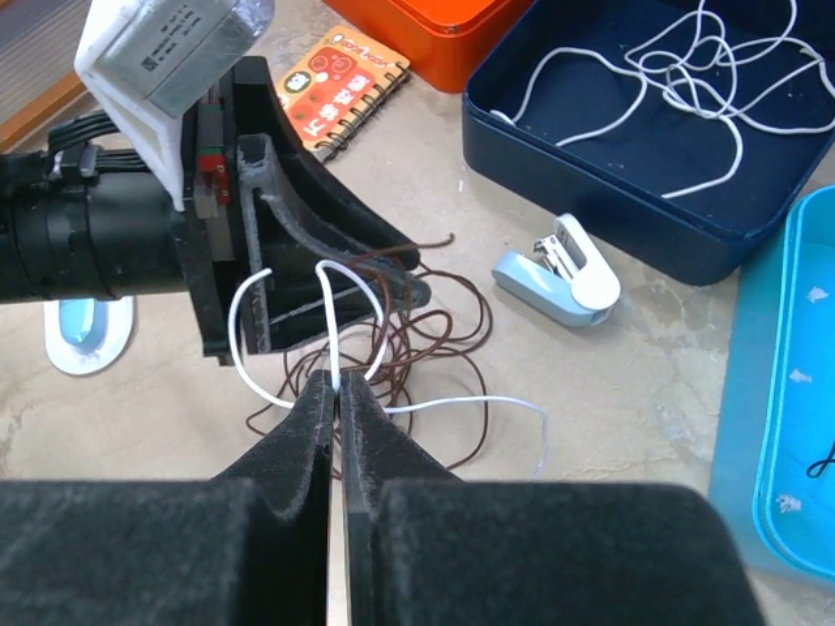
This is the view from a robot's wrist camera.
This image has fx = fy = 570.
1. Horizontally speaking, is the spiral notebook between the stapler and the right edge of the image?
No
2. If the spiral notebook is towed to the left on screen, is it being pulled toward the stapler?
No
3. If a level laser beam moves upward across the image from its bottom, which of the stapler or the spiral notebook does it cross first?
The stapler
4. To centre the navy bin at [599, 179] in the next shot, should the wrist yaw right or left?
Right
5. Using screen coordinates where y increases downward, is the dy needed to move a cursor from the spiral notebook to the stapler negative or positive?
Positive
